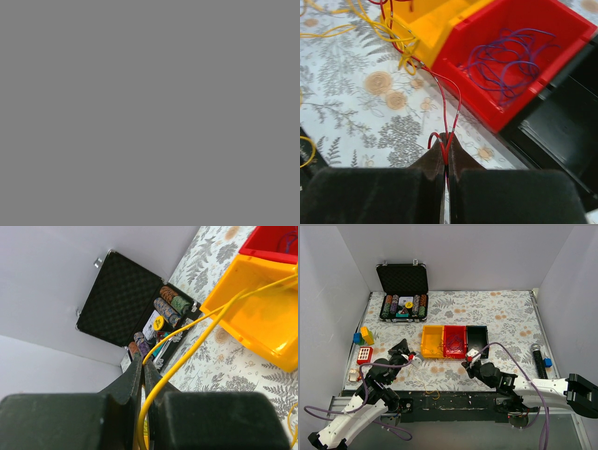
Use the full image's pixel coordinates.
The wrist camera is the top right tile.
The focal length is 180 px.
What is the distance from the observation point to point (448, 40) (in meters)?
0.22

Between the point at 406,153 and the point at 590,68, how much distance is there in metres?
0.28

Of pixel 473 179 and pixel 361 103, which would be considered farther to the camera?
pixel 361 103

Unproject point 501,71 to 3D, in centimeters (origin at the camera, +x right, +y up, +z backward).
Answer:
(8.2, 6.6, -28.3)

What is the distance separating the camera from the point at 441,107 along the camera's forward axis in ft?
0.85

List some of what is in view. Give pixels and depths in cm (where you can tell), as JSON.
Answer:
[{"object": "purple cable", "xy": [505, 66]}, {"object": "yellow knot", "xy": [395, 35], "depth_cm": 27.7}, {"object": "folded red cable", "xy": [459, 108]}, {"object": "red bin", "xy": [486, 23], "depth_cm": 24.5}]

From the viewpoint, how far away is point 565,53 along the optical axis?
0.20m

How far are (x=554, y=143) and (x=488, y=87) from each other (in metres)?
0.12

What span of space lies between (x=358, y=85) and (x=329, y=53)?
8.0 cm

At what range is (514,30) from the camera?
29.8 cm

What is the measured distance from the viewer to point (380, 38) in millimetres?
302

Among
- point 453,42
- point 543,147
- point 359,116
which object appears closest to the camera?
point 543,147

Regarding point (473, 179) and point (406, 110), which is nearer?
point (473, 179)

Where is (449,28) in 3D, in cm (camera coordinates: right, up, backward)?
(0.1, 10.3, -21.8)

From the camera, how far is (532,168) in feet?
0.69

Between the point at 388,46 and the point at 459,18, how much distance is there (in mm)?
135

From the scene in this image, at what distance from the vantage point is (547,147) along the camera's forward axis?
0.24m

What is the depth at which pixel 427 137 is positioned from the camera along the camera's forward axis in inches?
9.52
